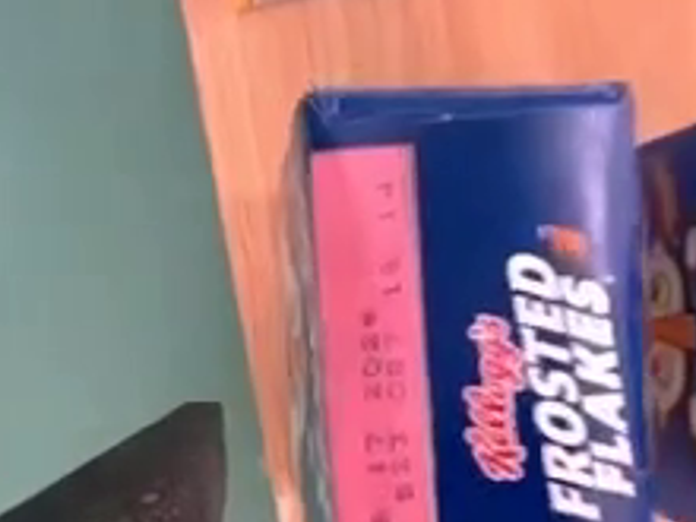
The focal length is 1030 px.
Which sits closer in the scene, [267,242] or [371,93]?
[371,93]

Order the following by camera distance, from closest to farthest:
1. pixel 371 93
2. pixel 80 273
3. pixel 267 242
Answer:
pixel 371 93, pixel 267 242, pixel 80 273

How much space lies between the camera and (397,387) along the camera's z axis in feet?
0.394

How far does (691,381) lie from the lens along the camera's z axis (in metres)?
0.176

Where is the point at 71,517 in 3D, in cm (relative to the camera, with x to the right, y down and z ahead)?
(-2.1, 1.9, 7.9)

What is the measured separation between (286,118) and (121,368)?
0.087 m

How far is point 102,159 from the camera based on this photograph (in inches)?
11.21

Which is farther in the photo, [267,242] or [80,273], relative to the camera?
[80,273]

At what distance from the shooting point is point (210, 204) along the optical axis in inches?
11.29

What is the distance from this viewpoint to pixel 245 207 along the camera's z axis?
243 mm

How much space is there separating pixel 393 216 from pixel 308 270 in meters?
0.015

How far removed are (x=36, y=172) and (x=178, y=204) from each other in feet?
0.127

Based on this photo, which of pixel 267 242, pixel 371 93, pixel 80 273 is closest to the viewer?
pixel 371 93

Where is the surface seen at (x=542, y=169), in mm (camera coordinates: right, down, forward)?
(23, -11, 123)

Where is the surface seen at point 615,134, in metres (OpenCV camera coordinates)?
(0.033, -0.016, 0.126)

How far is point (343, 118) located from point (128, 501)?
0.190ft

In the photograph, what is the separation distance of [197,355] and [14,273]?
0.053 m

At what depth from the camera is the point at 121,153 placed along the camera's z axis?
285mm

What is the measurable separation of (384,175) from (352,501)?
38mm

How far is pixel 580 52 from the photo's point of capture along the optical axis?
0.823 feet

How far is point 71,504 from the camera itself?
0.082m

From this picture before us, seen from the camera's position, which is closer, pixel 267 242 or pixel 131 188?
pixel 267 242

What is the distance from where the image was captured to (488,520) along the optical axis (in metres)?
0.119
